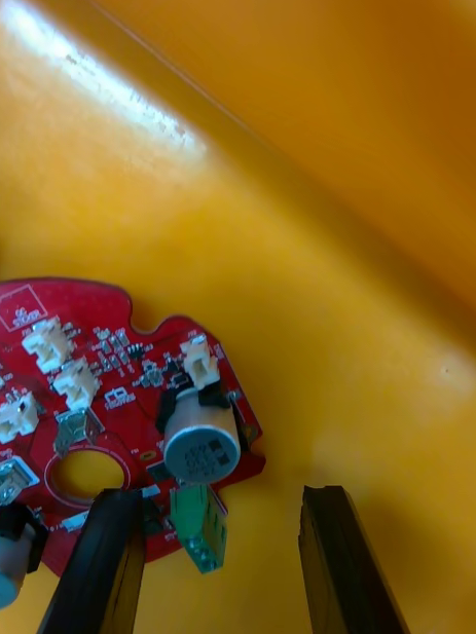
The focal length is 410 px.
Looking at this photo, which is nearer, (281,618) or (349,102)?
(349,102)

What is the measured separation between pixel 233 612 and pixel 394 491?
6.4 centimetres

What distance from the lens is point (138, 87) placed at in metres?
0.085

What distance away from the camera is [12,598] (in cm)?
9.3

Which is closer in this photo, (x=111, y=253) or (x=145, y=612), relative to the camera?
(x=111, y=253)

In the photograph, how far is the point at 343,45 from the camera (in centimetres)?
8.7

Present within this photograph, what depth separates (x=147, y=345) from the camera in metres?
0.089

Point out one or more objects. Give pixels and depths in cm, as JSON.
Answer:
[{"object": "round red circuit board", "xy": [102, 401], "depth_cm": 9.3}]

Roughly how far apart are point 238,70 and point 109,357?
69 millimetres

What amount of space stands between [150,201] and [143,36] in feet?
0.113

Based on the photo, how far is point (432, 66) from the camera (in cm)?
8.9

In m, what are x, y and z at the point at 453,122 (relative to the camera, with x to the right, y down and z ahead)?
(0.050, -0.045, 0.093)

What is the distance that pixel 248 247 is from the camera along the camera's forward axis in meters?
0.096

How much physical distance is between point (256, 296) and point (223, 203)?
23 millimetres

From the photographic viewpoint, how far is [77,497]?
0.109 m

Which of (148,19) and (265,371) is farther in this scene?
(265,371)

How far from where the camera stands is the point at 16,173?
8.7 cm

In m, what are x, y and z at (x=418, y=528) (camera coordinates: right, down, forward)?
(0.054, 0.064, 0.123)
